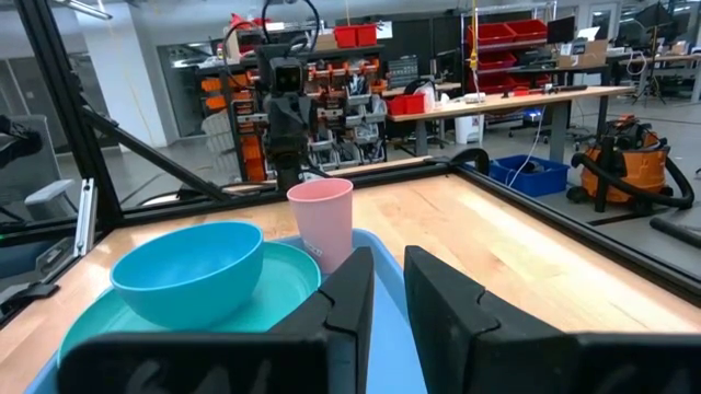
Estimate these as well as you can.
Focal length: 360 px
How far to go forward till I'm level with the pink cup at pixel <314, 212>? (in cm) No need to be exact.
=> 29
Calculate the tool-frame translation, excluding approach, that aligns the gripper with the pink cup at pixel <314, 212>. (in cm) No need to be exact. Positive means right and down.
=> (-6, 11)
